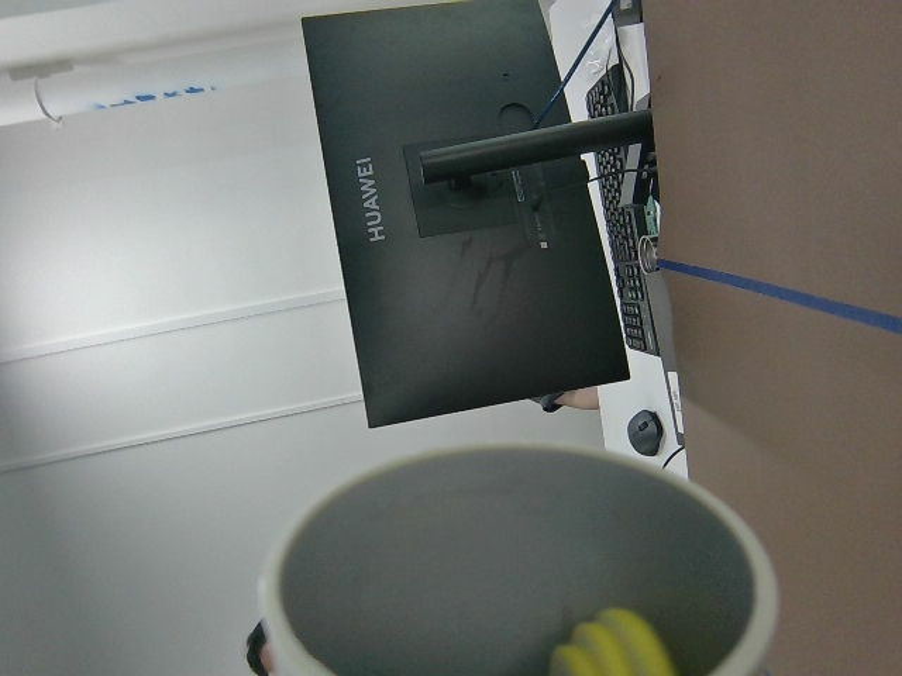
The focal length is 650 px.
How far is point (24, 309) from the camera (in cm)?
247.6
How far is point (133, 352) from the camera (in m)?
2.540
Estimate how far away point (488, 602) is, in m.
0.171
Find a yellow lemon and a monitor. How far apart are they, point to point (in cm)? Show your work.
Yellow lemon: at (610, 649), depth ≈ 15.4 cm
Monitor: at (465, 255), depth ≈ 78.0 cm
Offset in the image plane ≈ 17.2 cm
Depth offset = 78.0 - 15.4 = 62.6 cm
Straight-line distance = √(offset in the image plane² + depth offset²) = √(17.2² + 62.6²) = 64.9 cm
